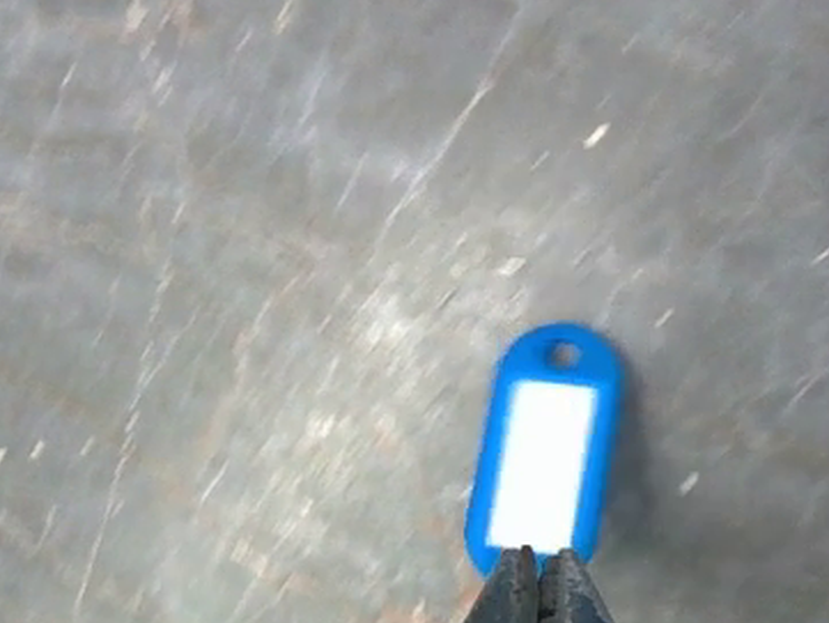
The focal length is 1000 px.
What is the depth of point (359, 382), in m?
0.190
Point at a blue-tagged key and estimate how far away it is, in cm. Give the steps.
Pixel: (543, 451)
Opposite edges: (482, 440), (610, 464)
Size in the image = √((610 − 482)² + (464 − 440)²) = 130 px
Real size ≈ 2.3 cm
Depth = focal length × real size ÷ size in the image = 1000 × 2.3 ÷ 130 = 17.7 cm
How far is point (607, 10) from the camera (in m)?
0.171
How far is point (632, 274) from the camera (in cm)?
17.5
